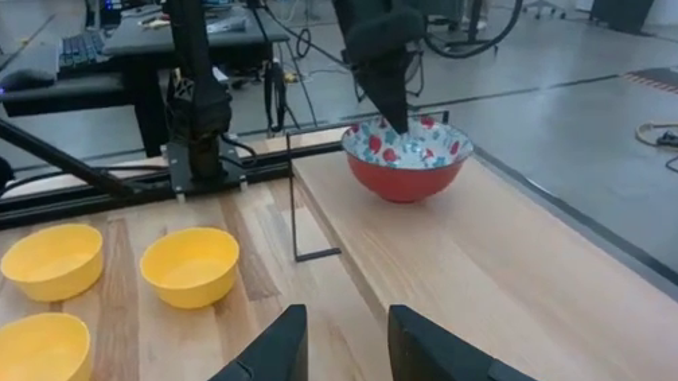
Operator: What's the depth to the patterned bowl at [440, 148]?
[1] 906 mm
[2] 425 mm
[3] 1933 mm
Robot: 2
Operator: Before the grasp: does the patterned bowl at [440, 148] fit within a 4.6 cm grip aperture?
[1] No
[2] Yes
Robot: 1
